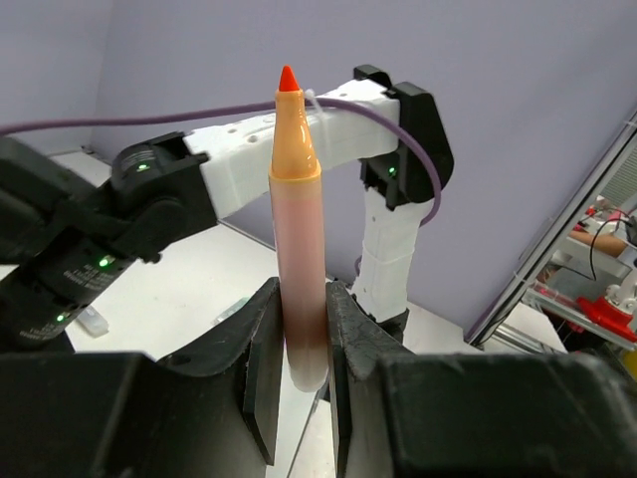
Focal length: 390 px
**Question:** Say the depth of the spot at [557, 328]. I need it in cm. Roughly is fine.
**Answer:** 129 centimetres

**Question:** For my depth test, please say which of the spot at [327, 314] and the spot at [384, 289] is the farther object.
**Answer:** the spot at [384, 289]

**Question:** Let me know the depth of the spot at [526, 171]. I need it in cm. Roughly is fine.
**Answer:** 74 centimetres

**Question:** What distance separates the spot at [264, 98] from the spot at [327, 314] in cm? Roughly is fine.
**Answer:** 79 centimetres

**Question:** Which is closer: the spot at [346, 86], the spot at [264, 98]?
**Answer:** the spot at [346, 86]

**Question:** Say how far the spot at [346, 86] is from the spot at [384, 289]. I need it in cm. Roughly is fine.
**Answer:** 25 centimetres

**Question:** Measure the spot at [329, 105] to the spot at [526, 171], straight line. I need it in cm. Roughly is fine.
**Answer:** 56 centimetres

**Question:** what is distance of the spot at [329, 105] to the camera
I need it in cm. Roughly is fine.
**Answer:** 33 centimetres

